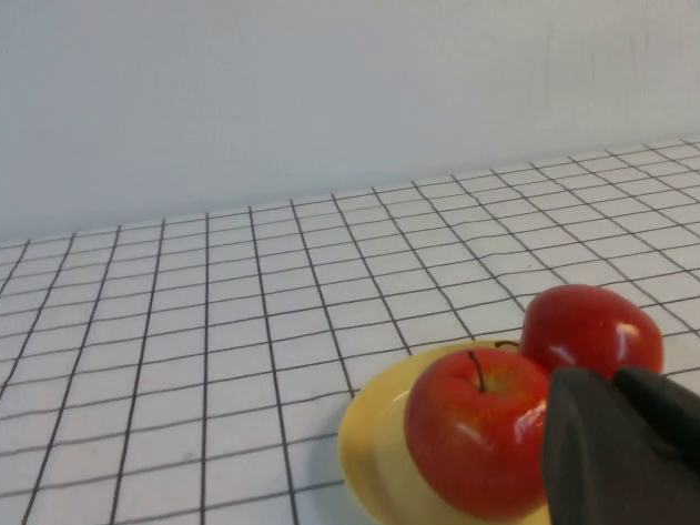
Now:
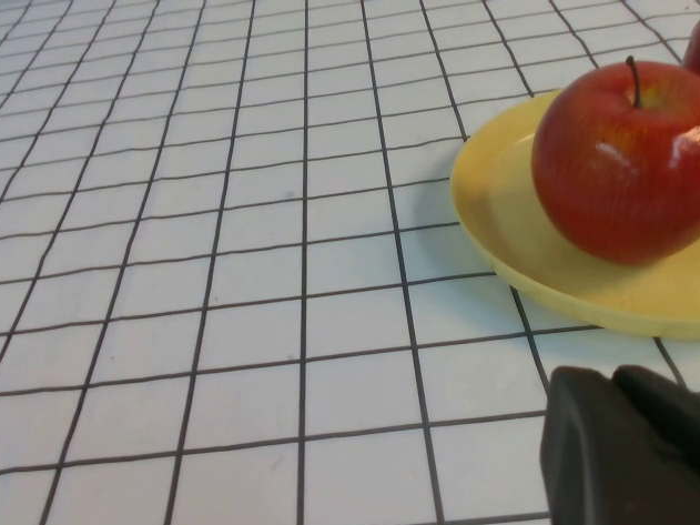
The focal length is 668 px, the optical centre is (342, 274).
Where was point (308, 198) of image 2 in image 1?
[207, 459]
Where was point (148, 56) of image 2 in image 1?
[53, 312]
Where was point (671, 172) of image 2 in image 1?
[517, 447]
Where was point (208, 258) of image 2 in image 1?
out of view
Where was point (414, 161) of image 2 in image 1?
[307, 415]
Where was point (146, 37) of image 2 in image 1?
[52, 292]
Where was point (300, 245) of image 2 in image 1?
[198, 511]
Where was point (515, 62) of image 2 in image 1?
[392, 317]
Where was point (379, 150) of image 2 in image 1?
[275, 405]
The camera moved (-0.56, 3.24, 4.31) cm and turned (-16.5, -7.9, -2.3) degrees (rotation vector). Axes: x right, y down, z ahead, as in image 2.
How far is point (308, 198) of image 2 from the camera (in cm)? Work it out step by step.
Match in image 1: (207, 459)
Lens distortion: small
With the camera's turn undone = (207, 459) rotated by (16.5, 7.9, 2.3) degrees = (301, 257)
Parallax in y = 257 - 198 = 59 px
Pixels from centre = 257 - 274 = -17 px
Depth = (focal length * move down - pixels from centre * move ahead) / parallax = (668 * 3.24 - (-17) * 4.31) / 59 = (2164.32 - (-73.27)) / 59 = 2237.59 / 59 = 37.9 cm
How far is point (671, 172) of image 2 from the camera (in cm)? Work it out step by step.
Match in image 1: (517, 447)
Lens distortion: small
With the camera's turn undone = (517, 447) rotated by (16.5, 7.9, 2.3) degrees = (609, 263)
Parallax in y = 263 - 172 = 91 px
Pixels from centre = 263 - 274 = -11 px
Depth = (focal length * move down - pixels from centre * move ahead) / parallax = (668 * 3.24 - (-11) * 4.31) / 91 = (2164.32 - (-47.41)) / 91 = 2211.73 / 91 = 24.3 cm
